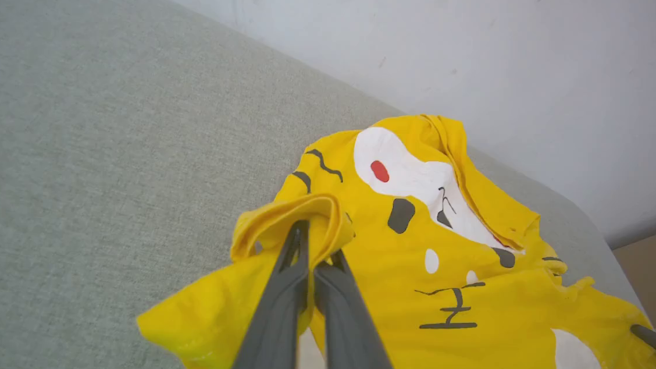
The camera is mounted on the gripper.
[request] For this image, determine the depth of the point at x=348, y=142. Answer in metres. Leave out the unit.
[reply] 0.271
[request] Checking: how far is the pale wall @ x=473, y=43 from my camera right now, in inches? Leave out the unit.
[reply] 18.8
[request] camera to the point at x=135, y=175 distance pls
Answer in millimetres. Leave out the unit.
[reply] 177
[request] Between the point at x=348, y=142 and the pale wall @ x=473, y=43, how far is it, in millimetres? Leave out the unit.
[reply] 361
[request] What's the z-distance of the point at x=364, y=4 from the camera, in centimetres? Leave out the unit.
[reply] 44.3
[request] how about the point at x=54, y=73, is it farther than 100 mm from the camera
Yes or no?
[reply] Yes.
